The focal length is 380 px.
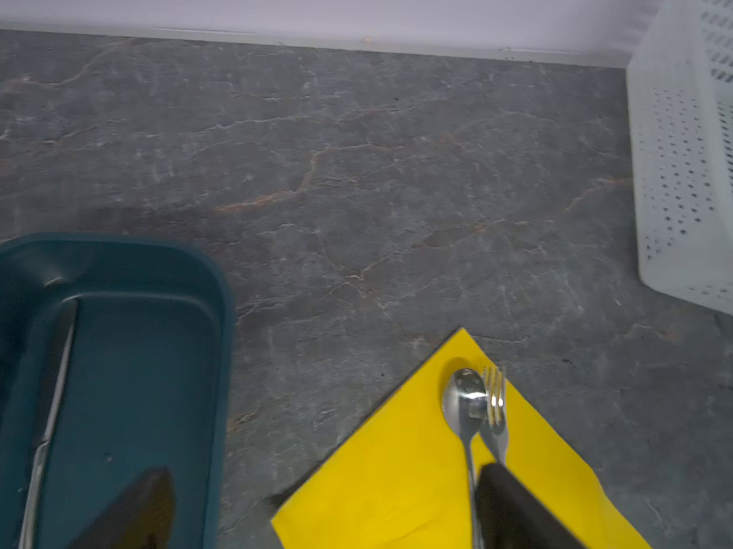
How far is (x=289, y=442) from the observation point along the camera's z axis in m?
0.26

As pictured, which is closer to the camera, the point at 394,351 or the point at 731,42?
the point at 394,351

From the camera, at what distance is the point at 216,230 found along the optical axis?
0.31m

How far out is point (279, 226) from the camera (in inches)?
12.70

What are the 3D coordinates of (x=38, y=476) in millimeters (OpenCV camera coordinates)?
(-213, 123, 218)

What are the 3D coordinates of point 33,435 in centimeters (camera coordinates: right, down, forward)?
(-22.3, 10.1, 22.4)

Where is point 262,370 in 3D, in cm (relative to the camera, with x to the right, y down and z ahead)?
(-8.0, 6.7, 27.6)

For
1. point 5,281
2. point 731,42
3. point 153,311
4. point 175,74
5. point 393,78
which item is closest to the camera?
point 5,281

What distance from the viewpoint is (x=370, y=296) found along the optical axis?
0.32 m

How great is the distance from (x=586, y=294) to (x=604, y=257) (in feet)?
0.15

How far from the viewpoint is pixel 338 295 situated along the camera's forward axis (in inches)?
12.27

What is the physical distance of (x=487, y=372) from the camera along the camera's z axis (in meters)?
0.31

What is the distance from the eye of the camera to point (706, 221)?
0.30 meters

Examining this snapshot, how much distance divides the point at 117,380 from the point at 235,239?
0.13 meters

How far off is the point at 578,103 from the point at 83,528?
0.58 metres

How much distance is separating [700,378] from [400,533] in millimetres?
285

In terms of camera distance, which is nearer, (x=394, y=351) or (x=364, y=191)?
(x=394, y=351)

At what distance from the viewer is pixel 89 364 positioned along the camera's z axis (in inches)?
9.73

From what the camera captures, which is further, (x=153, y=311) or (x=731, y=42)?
(x=731, y=42)

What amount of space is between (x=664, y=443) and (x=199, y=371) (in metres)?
0.36

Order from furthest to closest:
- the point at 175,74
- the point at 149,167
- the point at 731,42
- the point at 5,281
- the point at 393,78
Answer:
1. the point at 731,42
2. the point at 393,78
3. the point at 175,74
4. the point at 149,167
5. the point at 5,281

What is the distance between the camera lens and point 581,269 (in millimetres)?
375

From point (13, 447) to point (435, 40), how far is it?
526mm
